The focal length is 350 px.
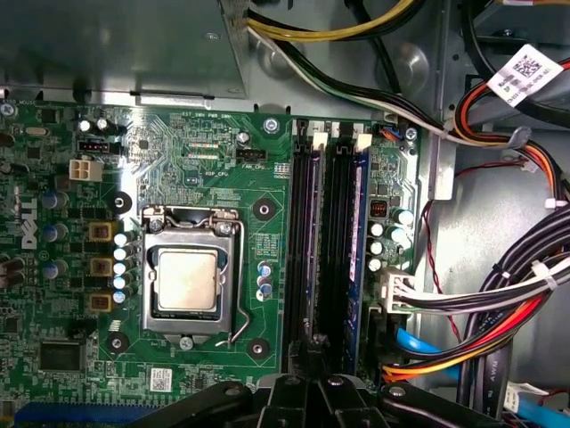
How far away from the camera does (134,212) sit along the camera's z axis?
183mm

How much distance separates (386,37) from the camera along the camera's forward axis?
0.192 m

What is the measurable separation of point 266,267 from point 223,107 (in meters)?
0.088

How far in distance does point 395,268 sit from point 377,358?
0.145 feet

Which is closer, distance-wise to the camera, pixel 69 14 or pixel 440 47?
pixel 69 14

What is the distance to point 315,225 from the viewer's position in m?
0.182

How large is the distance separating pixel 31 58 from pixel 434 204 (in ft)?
0.677

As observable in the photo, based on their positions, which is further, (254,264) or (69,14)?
(254,264)

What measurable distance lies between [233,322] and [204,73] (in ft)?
0.405

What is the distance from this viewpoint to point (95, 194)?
182mm

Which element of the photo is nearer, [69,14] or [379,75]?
[69,14]

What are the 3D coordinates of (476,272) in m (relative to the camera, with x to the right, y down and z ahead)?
(0.114, 0.032, 0.209)

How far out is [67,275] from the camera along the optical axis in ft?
0.606

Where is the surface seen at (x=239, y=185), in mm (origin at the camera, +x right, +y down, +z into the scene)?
(-23, -18, 184)

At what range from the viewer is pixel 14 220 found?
182 mm

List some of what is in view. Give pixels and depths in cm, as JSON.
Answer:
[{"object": "green board", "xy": [223, 169], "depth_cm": 18.3}, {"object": "processor socket", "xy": [187, 282], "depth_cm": 18.1}]

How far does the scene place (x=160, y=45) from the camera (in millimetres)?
123

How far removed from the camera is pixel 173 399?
0.191m
